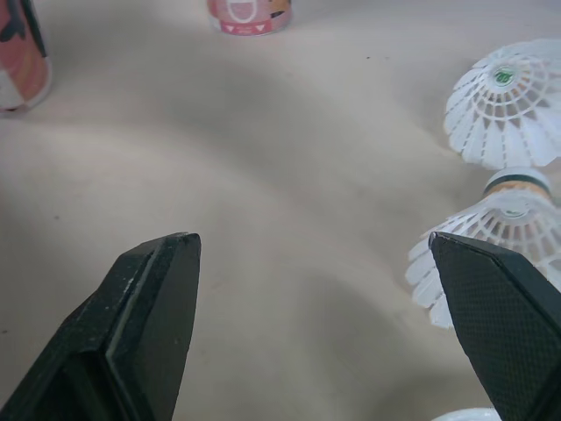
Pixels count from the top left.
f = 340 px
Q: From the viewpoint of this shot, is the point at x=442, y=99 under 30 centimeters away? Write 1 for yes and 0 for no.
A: 1
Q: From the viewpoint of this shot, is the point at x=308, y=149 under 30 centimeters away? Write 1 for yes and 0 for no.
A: 1
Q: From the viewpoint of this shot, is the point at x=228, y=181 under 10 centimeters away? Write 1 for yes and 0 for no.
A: 0
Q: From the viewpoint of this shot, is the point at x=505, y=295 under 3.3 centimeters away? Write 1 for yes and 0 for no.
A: 0
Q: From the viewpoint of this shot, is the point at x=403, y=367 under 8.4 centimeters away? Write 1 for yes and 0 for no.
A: 0
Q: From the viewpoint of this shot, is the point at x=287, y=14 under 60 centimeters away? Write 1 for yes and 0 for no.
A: 1
